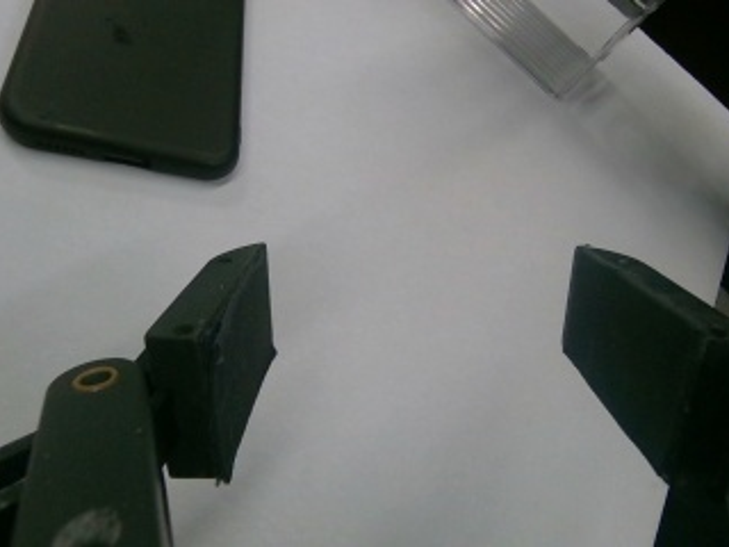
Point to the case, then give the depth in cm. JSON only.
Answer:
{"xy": [130, 78], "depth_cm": 18.4}

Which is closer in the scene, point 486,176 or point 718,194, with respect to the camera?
point 486,176

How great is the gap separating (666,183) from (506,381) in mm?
239

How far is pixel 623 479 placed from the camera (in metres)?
0.207

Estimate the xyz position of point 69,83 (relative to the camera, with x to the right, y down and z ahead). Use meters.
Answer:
(-0.102, -0.066, 0.172)

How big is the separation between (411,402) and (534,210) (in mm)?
141

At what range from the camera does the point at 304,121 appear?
0.739 ft

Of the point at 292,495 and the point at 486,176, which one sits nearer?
the point at 292,495

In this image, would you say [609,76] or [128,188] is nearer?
[128,188]

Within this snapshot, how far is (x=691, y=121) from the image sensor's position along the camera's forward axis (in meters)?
0.418

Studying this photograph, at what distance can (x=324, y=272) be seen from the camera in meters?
0.192

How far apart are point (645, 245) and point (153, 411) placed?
1.015 feet

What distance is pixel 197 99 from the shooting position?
19.3 cm

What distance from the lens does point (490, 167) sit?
26.9 centimetres

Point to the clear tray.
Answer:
[557,35]

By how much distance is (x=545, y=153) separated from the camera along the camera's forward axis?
0.300 metres

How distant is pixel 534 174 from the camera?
284 mm

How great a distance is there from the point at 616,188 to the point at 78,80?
11.79 inches

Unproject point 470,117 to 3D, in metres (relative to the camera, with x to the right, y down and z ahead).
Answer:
(0.061, -0.090, 0.283)
